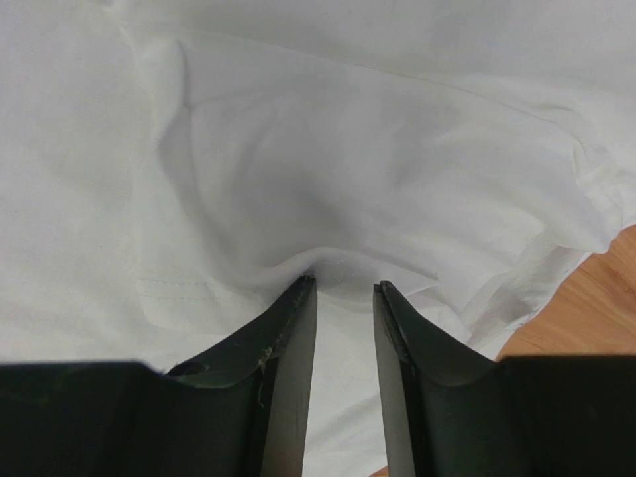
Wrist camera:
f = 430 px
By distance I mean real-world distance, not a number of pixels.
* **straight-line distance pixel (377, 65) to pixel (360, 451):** 22.1 cm
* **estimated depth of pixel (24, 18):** 9.3 cm
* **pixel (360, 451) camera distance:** 25.5 cm
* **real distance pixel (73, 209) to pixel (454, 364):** 10.6 cm
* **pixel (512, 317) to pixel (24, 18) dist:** 22.5 cm
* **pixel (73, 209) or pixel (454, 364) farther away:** Pixel (73, 209)
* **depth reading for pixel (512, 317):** 21.9 cm
